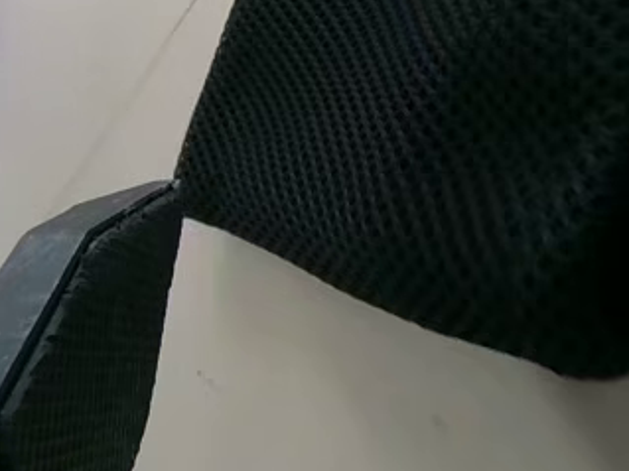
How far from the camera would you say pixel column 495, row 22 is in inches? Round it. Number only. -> 5
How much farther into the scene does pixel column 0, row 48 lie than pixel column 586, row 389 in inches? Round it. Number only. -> 12
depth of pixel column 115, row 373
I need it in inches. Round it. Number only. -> 3
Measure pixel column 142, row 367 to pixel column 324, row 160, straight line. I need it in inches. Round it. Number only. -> 3
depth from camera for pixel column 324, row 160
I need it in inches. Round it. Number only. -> 6
